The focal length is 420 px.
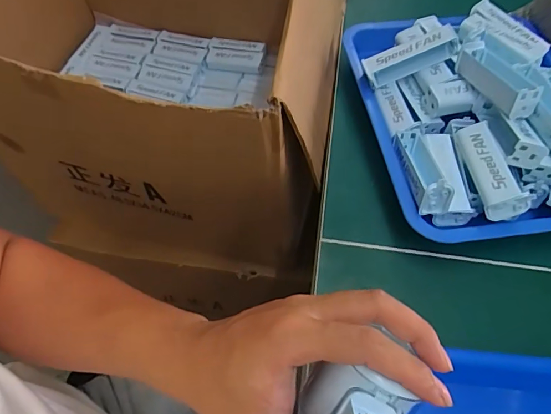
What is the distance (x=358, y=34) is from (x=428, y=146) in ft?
0.654

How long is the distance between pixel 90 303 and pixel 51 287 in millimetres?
42

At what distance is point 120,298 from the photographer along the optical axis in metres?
0.305

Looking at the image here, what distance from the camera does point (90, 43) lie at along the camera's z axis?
0.821 m

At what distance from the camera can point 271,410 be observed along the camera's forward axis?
0.718 feet

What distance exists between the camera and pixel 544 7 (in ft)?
1.814

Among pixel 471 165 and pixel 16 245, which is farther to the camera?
pixel 471 165

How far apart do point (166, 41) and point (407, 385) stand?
2.506 feet

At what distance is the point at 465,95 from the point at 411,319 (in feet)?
1.050

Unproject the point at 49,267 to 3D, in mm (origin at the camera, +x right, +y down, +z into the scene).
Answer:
(-178, 48, 335)

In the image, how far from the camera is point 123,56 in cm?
78.6

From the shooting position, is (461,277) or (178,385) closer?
(178,385)

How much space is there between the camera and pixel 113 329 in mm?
283

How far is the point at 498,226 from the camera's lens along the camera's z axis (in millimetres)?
396

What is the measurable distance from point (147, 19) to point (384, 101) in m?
0.543

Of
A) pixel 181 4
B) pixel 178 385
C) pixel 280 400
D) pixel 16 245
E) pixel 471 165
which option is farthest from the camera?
pixel 181 4

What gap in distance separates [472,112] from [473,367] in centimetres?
27.4

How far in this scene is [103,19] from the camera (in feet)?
2.719

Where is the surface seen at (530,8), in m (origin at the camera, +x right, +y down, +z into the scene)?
(0.348, -0.271, 0.579)

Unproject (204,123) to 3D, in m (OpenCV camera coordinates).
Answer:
(-0.063, -0.075, 0.380)

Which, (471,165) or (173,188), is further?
(173,188)

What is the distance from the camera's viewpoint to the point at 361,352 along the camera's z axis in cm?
20.6

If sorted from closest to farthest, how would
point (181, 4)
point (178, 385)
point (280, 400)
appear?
point (280, 400), point (178, 385), point (181, 4)
